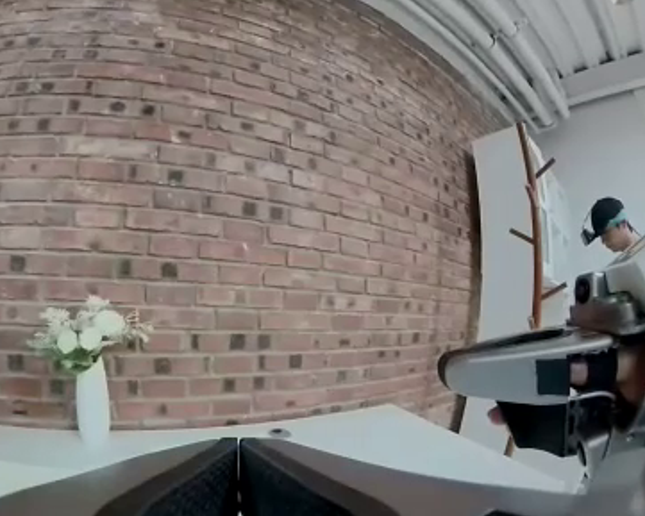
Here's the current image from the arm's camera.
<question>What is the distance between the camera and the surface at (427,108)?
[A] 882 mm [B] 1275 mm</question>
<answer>[B]</answer>
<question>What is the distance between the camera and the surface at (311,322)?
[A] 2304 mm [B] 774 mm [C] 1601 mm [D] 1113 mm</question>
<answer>[B]</answer>
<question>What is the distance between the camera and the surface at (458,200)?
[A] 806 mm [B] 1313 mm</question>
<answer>[B]</answer>
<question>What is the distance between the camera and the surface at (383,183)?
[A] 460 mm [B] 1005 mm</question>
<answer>[B]</answer>
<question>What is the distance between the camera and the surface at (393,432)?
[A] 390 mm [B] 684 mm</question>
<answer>[B]</answer>
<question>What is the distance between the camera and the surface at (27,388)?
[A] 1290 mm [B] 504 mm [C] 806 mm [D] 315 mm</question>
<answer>[D]</answer>
